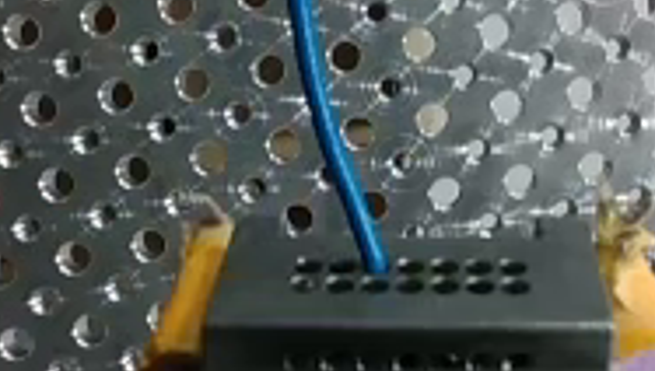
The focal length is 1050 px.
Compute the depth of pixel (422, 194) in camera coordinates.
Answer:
27.8 centimetres
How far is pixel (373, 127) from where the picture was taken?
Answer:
27.7 centimetres
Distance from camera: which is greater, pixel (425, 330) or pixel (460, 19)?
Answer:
Pixel (460, 19)
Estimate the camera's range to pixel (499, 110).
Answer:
27.3 centimetres
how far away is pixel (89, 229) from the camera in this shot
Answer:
28.4 centimetres
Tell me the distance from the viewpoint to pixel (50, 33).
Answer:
27.8 centimetres
